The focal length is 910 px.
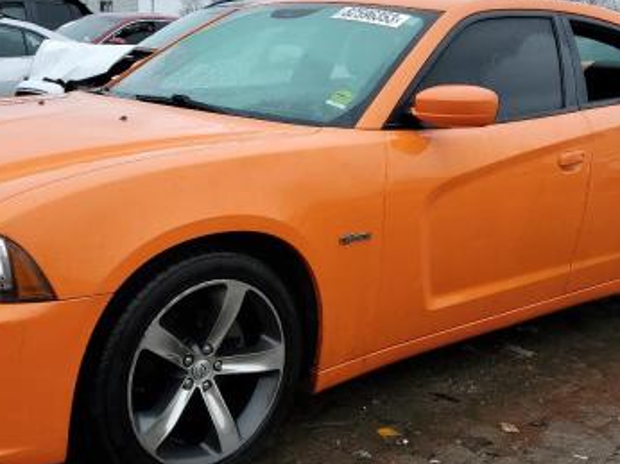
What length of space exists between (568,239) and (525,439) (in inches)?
37.4

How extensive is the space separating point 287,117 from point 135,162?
79 cm

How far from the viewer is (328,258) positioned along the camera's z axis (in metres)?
2.93

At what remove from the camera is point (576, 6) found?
4.25 metres

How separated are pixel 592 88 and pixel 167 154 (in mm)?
2192

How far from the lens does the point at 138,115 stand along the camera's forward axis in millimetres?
3229

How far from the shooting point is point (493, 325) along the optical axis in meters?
3.69

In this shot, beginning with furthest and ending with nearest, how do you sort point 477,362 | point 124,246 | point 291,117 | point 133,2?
point 133,2 > point 477,362 > point 291,117 > point 124,246

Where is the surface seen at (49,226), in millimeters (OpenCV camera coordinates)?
(-668, -14, 2311)

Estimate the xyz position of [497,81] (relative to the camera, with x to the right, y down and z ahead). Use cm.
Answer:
(73, -59, 366)

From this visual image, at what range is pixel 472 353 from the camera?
13.6 ft

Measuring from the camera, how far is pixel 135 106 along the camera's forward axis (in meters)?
3.43

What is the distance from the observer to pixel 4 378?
2.27m

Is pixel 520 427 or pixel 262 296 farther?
pixel 520 427

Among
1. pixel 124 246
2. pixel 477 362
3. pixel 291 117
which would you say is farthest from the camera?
pixel 477 362

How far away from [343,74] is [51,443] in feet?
5.62

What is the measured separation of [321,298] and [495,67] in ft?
4.33

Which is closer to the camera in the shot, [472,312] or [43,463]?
[43,463]

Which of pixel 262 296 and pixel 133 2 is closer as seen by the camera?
pixel 262 296

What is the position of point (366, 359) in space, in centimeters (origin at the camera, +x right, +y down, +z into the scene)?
(20, 45, 320)

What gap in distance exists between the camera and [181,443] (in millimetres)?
2813

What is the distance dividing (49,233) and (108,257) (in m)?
0.17

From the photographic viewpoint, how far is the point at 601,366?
4146 millimetres
